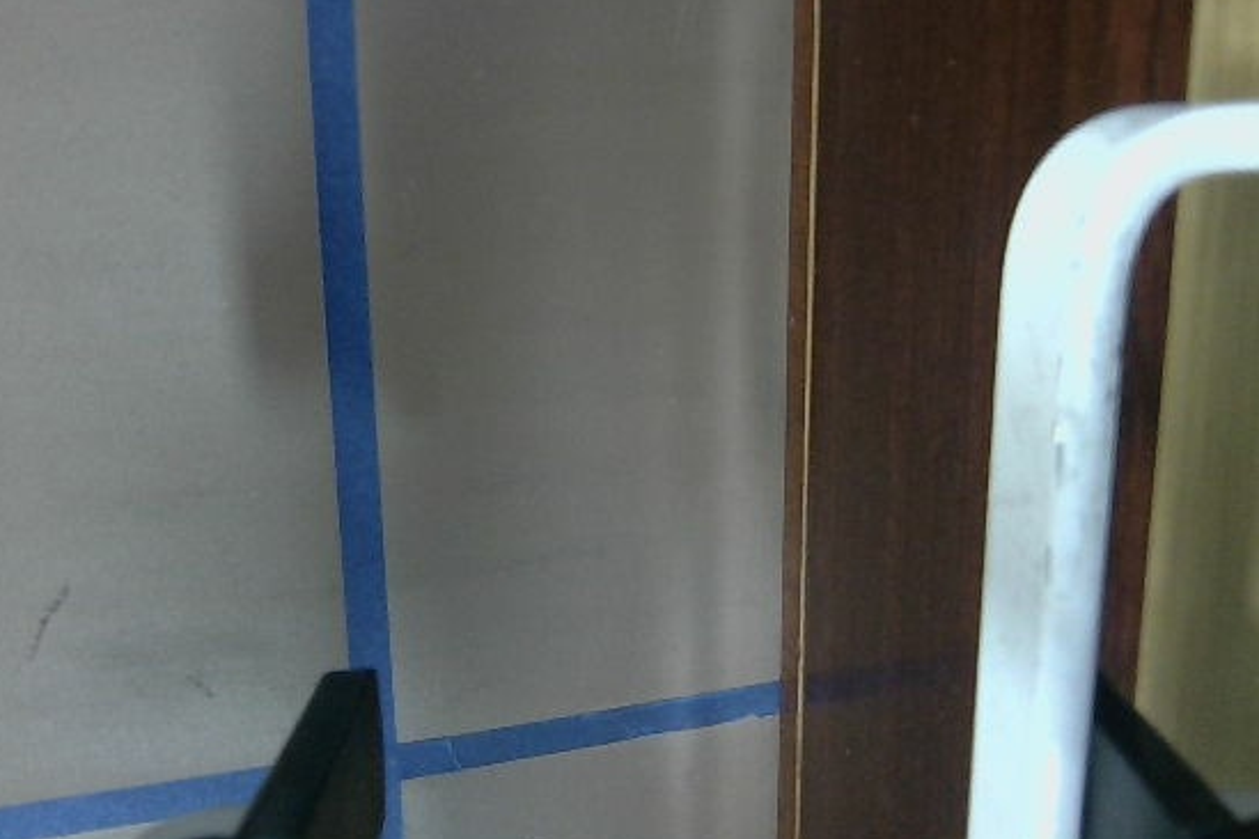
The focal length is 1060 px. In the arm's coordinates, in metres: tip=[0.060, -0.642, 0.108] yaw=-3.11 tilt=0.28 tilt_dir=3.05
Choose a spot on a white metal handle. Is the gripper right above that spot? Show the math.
White metal handle: pixel (1099, 186)
Where the gripper would land: (542, 475)
Gap right in the image ≈ 0.034 m
Gap up in the image ≈ 0.075 m
Image right, in the arm's axes = (cos(yaw), sin(yaw)) = (cos(-3.11), sin(-3.11)) = (-1.000, -0.032)
Image up, in the arm's axes = (-sin(yaw), cos(yaw)) = (0.032, -1.000)
Move = gap right × image right + gap up × image up = 0.034 × (-1.000, -0.032) + 0.075 × (0.032, -1.000) = (-0.032, -0.076) m
Goal = tip + move = (0.060, -0.642) + (-0.032, -0.076) = (0.028, -0.718) m
Distance to move = √((-0.032)² + (-0.076)²) = 0.082 m
Lined up (within 0.02 m)? 0.082 ≥ 0.02, so no
